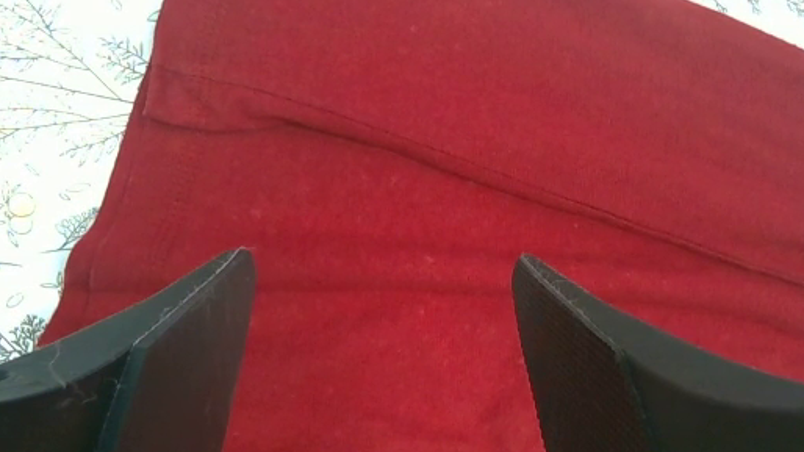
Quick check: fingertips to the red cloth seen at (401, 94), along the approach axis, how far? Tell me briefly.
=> 112 mm more.
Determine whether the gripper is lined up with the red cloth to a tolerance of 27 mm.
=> no
